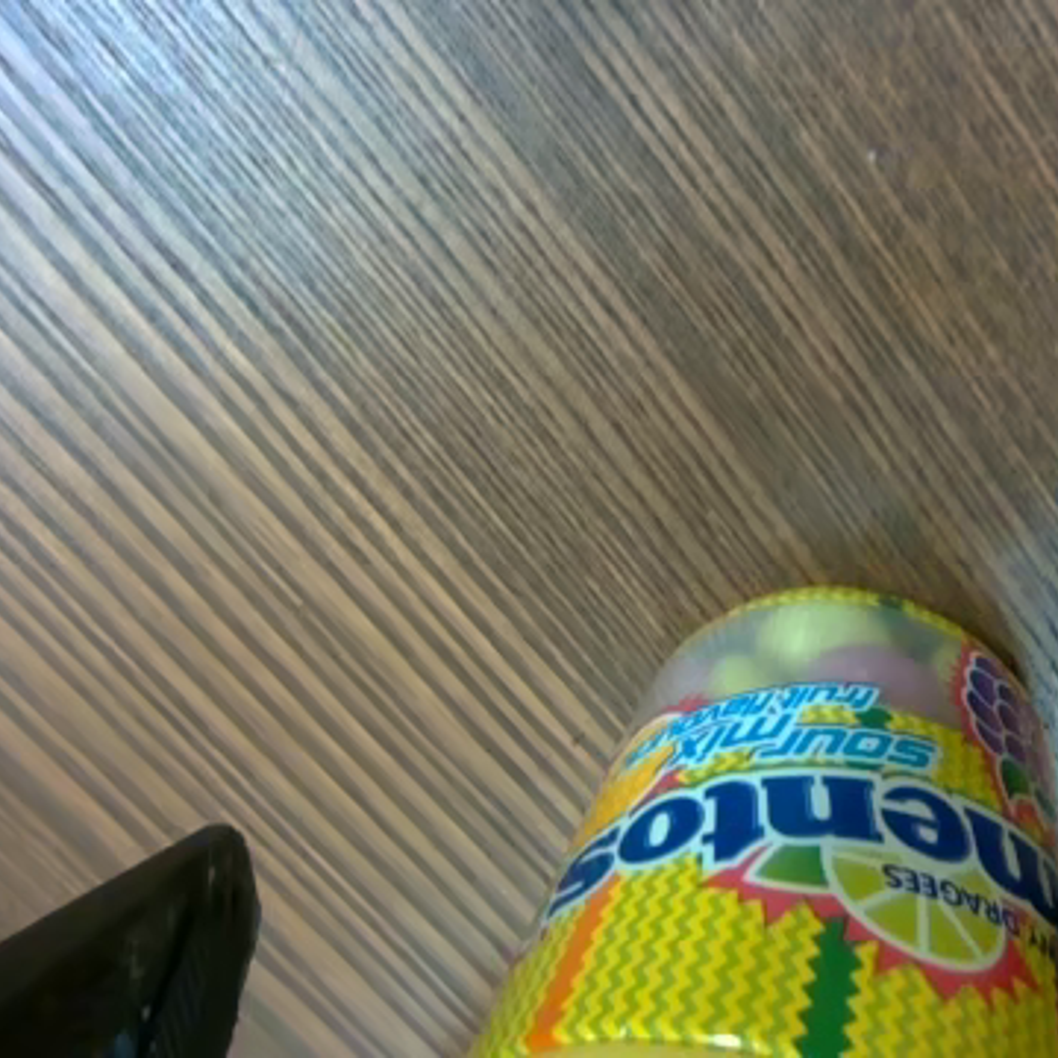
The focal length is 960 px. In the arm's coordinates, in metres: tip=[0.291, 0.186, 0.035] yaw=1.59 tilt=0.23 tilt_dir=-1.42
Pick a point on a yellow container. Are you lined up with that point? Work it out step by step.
Yellow container: at (806, 906)
Where the gripper would land: (736, 659)
Gap right in the image ≈ 0.014 m
Gap up in the image ≈ 0.010 m (measured in the arm's xy plane; from this camera angle, the point appears below the landing spot)
Image right, in the arm's axes = (cos(yaw), sin(yaw)) = (cos(1.59), sin(1.59)) = (-0.019, 1.000)
Image up, in the arm's axes = (-sin(yaw), cos(yaw)) = (-1.000, -0.019)
Move = gap right × image right + gap up × image up = 0.014 × (-0.019, 1.000) + 0.010 × (-1.000, -0.019) = (-0.010, 0.014) m
Target = tip + move = (0.291, 0.186) + (-0.010, 0.014) = (0.281, 0.200) m
Distance to move = √((-0.010)² + 0.014²) = 0.017 m
Lined up (within 0.02 m)? 0.017 < 0.02, so yes
